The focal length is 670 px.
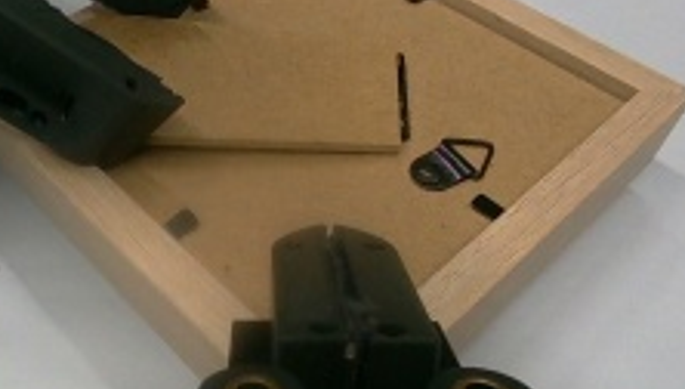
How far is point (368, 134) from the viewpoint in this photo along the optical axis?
14.6cm

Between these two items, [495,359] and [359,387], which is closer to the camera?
[359,387]

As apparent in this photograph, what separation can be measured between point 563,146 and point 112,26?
10.7 cm

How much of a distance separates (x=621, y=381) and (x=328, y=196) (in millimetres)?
74

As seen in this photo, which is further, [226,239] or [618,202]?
[618,202]

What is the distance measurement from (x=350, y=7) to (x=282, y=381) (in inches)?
5.10

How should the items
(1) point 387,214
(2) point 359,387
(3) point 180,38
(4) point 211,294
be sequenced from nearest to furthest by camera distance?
(2) point 359,387
(4) point 211,294
(1) point 387,214
(3) point 180,38

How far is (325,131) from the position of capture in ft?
0.477

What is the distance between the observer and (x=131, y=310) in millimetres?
146

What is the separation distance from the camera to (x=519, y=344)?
0.150m

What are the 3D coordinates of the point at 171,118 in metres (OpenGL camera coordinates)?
(-0.037, 0.016, -0.143)

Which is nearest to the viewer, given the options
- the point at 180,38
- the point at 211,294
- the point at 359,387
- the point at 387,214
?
the point at 359,387

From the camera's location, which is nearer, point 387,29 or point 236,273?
point 236,273

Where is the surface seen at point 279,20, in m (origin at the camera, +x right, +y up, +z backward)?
(-0.017, 0.044, -0.175)

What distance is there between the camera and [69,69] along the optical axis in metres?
0.115

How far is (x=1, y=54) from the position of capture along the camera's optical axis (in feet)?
0.370

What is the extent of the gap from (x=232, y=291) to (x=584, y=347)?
8.3 centimetres

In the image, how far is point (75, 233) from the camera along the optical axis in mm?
137

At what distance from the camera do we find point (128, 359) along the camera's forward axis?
138 mm

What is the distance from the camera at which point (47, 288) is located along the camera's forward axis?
0.483ft

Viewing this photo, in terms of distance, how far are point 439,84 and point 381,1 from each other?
35mm

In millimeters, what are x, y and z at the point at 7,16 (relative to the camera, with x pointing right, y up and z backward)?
(-56, 30, -108)

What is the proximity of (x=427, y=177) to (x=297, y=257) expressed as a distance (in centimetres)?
5.4
